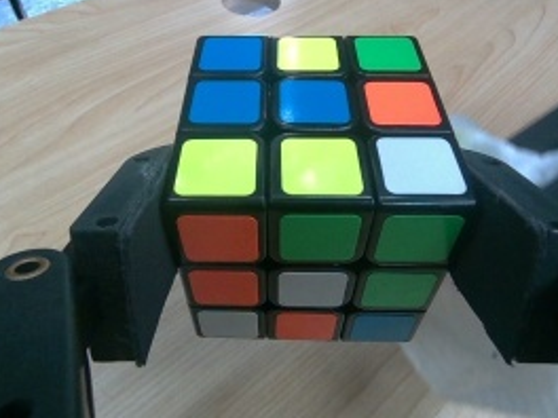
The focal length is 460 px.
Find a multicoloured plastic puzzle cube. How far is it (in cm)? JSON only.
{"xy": [320, 203], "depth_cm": 7.3}
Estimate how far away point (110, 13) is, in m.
0.36
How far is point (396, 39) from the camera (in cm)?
10.5
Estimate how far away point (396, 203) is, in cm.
7.3
